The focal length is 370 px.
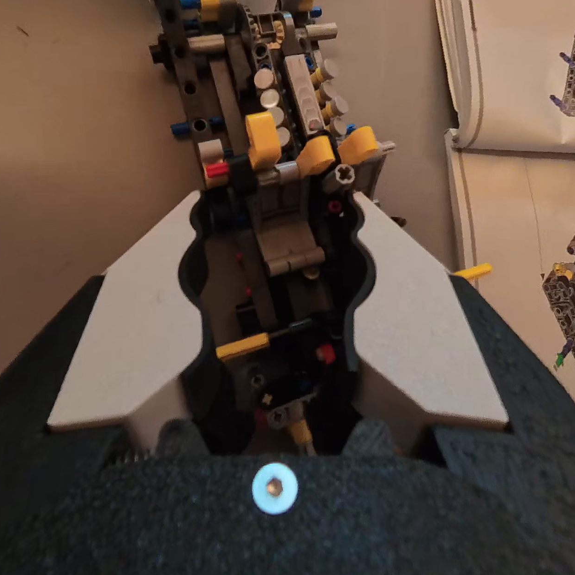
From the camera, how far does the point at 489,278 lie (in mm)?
199

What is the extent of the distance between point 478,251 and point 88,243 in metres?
0.19

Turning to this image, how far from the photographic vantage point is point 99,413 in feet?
0.22

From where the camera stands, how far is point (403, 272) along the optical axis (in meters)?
0.09

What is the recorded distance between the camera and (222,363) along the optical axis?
0.17 meters

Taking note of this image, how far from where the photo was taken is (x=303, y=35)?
160mm

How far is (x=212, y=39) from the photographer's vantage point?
0.15 metres

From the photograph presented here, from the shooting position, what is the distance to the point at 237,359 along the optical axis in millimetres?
174

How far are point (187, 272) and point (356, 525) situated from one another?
0.212ft

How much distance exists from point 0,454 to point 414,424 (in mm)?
66

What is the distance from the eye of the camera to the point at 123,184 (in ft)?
0.53

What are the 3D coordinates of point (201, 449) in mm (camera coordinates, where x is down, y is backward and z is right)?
(24, -62, -13)

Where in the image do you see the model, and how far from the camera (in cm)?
(260, 144), 11.8 cm

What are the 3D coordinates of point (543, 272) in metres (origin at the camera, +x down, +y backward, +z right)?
(-0.011, -0.206, 0.140)
